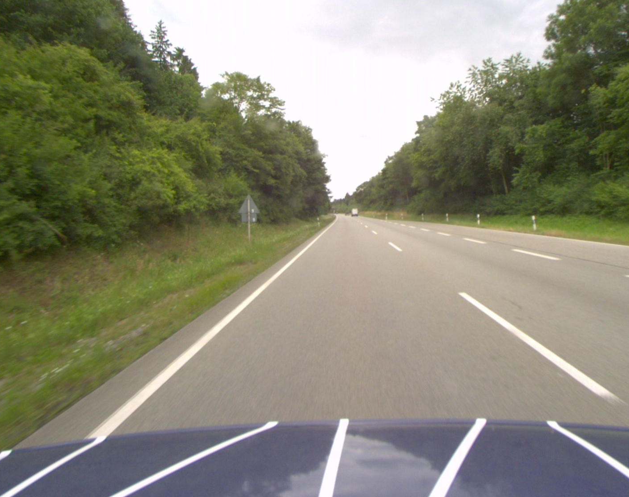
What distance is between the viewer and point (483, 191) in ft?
155

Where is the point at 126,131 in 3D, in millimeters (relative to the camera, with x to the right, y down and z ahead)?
(-6617, -4187, 14673)

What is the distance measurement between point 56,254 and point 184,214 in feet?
21.9

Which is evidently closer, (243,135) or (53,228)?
(53,228)

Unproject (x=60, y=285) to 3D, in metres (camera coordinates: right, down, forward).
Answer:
(-5.37, 0.74, 9.20)

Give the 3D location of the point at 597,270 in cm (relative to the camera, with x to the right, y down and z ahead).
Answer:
(703, 54, 956)

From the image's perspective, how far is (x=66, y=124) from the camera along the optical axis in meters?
11.1

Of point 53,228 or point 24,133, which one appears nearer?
point 24,133

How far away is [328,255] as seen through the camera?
1564 cm

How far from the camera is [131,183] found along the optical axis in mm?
13620

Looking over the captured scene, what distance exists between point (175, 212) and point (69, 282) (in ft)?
22.3

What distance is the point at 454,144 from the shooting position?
4640cm

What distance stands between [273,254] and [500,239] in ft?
39.0

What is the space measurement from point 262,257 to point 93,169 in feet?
19.3

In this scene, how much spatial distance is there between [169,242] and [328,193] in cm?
5260

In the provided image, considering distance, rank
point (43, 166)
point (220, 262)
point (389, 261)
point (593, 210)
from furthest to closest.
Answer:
point (593, 210)
point (220, 262)
point (389, 261)
point (43, 166)

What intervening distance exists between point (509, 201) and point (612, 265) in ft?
93.5

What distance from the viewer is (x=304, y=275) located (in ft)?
35.9

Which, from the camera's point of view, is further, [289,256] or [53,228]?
[289,256]

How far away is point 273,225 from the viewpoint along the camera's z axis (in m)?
36.1

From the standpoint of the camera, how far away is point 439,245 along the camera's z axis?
703 inches

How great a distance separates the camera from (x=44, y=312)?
26.6 ft

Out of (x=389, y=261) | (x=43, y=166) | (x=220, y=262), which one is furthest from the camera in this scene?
(x=220, y=262)
